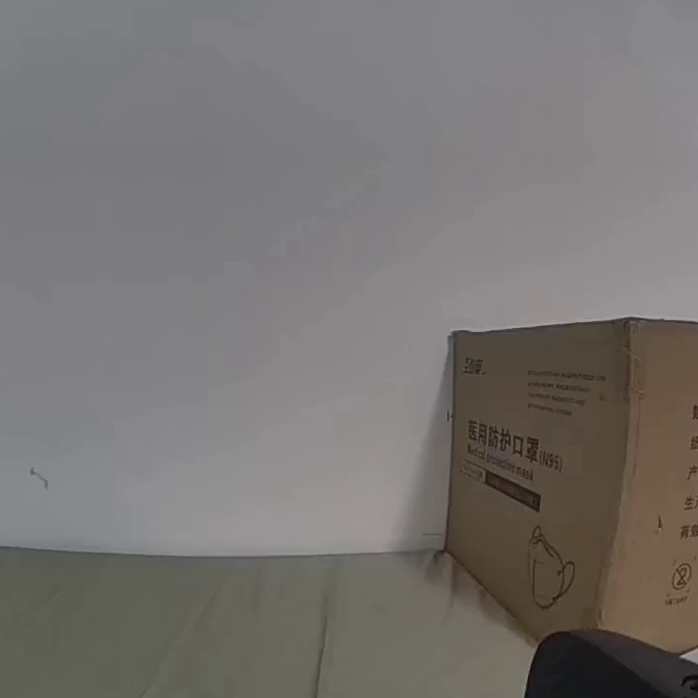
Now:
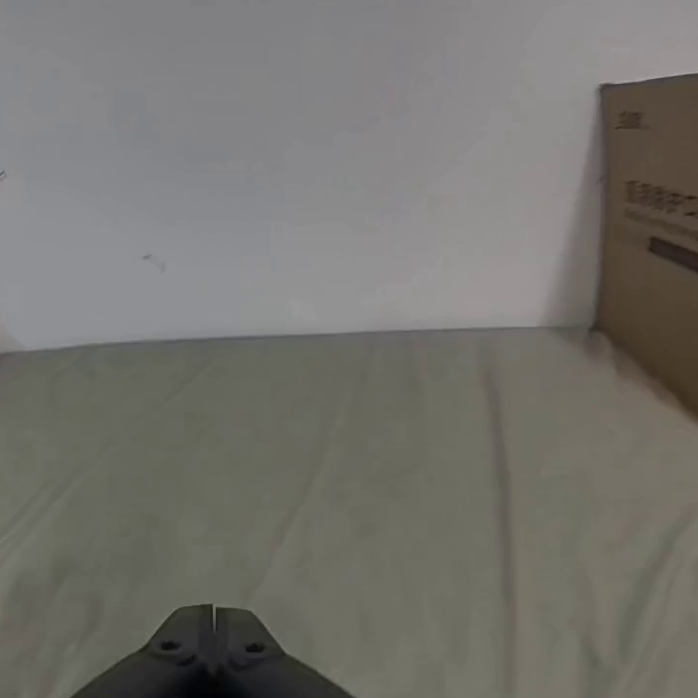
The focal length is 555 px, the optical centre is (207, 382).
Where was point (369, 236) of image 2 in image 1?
[232, 470]
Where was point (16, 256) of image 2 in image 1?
out of view
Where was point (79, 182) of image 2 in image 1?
out of view
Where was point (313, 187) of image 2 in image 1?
[185, 424]
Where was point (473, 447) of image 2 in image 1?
[295, 667]
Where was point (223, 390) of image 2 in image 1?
[84, 603]
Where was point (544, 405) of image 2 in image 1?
[371, 628]
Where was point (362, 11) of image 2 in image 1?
[242, 267]
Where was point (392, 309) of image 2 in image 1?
[251, 536]
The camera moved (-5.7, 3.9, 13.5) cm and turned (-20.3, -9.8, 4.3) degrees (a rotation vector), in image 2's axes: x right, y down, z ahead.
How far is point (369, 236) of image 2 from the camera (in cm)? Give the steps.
In image 1: (232, 470)
Lens distortion: too large to triangulate
Depth by eye ≈ 102.7 cm
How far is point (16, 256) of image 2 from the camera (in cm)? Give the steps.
In image 1: out of view, so can't triangulate
Depth by eye ≈ 116.2 cm
